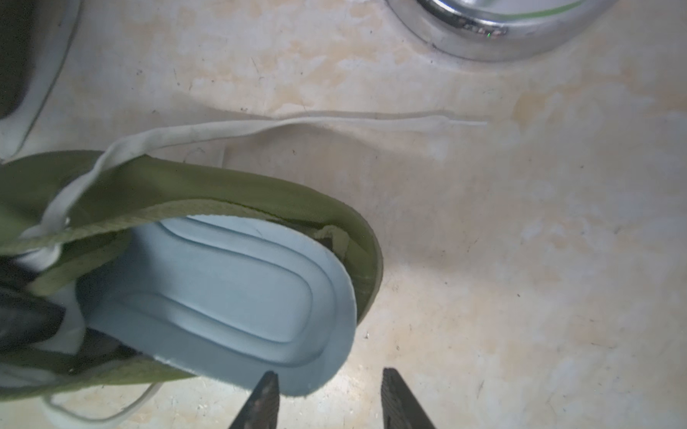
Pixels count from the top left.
camera depth of pixel (469, 165):
16 cm
real distance pixel (419, 66) to pixel (168, 266):
17 cm
pixel (451, 306) z distance from camera:
16 cm
pixel (271, 173) depth (from camera):
16 cm
estimated depth of pixel (419, 66):
16 cm
foreground pick, pixel (168, 266) vs pixel (334, 167):
pixel (168, 266)
distance pixel (334, 167) to pixel (203, 238):
8 cm
pixel (271, 173) to pixel (451, 306) dist:
14 cm
